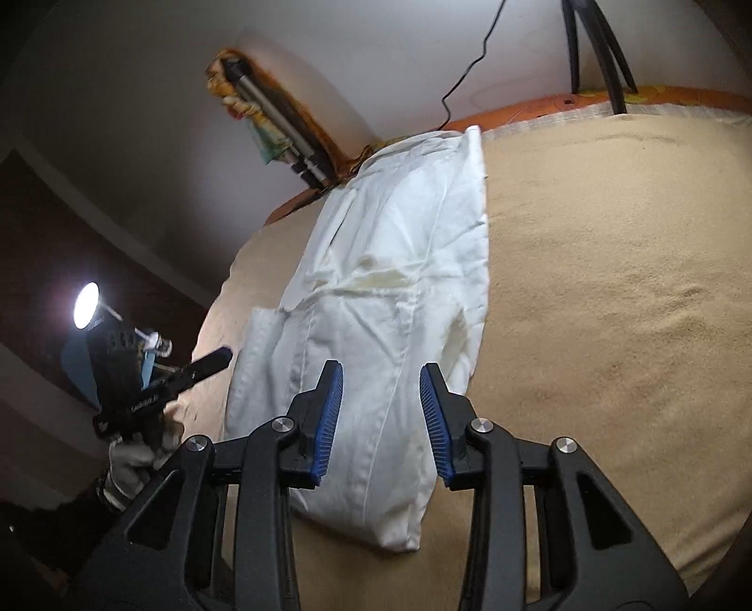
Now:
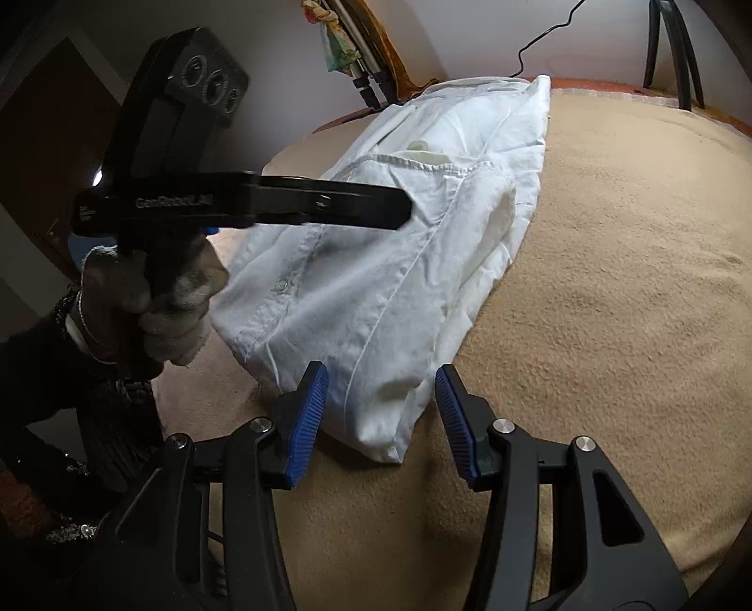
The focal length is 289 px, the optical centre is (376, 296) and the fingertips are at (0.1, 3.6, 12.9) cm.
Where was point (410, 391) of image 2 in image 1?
[409, 506]
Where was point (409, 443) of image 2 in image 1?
[420, 534]
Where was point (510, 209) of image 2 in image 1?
[462, 328]
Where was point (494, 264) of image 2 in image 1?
[456, 383]
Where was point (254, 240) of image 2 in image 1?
[244, 373]
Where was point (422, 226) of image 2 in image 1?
[388, 364]
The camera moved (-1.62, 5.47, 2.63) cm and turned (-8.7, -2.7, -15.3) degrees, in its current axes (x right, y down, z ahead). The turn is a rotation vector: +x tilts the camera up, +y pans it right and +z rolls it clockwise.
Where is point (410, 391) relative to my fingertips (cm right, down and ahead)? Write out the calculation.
In image 1: (409, 506)
Lens distortion: too large to triangulate
Depth by eye ~ 11.4 cm
Right of the camera ~ 1.4 cm
Down from the camera ~ 3.9 cm
Offset = (right, down, depth) - fingertips = (1.4, 3.9, 11.4) - (0.1, 3.6, 12.9) = (1.3, 0.3, -1.5) cm
Between the fingers? yes
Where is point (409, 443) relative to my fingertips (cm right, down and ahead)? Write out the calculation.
In image 1: (420, 534)
Lens distortion: too large to triangulate
Depth by eye ~ 11.6 cm
Right of the camera ~ 1.5 cm
Down from the camera ~ 6.6 cm
Offset = (right, down, depth) - fingertips = (1.5, 6.6, 11.6) - (0.1, 3.6, 12.9) = (1.4, 3.0, -1.3) cm
Between the fingers? no
